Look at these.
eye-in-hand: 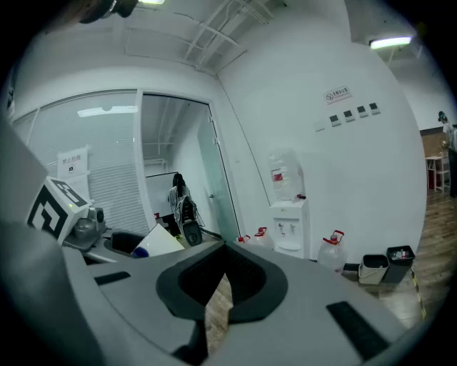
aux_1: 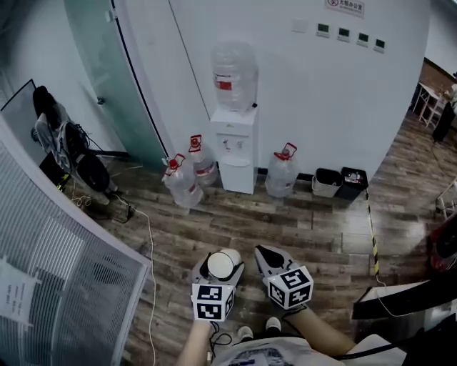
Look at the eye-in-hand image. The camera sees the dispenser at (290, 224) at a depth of 897 mm.
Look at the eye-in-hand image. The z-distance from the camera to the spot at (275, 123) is 1041 mm.
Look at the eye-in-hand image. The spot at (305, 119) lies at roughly 812 mm from the camera.
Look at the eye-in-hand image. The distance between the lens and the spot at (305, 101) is 752 mm.
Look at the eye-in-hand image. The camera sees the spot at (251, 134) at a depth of 1304 mm.
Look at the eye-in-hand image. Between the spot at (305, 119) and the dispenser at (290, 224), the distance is 1013 mm.
